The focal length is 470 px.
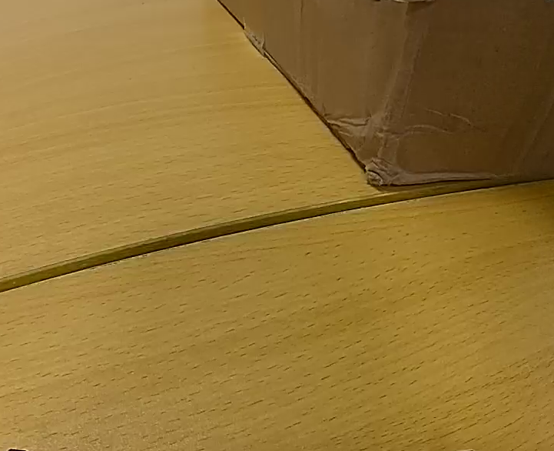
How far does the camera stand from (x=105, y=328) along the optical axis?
13.3 centimetres

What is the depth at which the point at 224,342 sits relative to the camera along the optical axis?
0.132 m

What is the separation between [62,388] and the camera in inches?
4.60

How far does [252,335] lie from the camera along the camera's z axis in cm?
13.5

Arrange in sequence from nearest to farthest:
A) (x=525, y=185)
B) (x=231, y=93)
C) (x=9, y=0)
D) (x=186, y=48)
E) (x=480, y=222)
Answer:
(x=480, y=222), (x=525, y=185), (x=231, y=93), (x=186, y=48), (x=9, y=0)

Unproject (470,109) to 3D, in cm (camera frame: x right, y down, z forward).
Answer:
(7.0, -4.4, 15.9)

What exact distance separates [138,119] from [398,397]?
0.169 metres

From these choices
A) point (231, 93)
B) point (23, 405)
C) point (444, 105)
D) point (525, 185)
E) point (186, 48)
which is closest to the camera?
point (23, 405)

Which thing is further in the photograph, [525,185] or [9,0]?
[9,0]

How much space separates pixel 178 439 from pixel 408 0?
14.1 cm

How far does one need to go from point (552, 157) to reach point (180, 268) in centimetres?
17.5

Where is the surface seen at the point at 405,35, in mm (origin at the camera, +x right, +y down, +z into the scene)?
(40, -60, 135)

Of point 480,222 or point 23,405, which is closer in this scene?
point 23,405

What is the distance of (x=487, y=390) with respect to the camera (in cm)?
12.6

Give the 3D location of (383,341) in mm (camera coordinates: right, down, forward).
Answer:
(33, 34, 137)

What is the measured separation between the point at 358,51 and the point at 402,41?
1.03 inches

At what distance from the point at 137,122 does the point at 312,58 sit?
0.086 metres

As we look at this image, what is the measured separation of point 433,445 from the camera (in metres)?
0.112

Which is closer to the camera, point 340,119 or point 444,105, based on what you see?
point 444,105

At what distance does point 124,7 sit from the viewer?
1.185ft

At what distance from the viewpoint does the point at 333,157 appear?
0.656 feet

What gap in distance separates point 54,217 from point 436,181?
15.2cm

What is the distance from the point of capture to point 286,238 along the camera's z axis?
0.164 meters
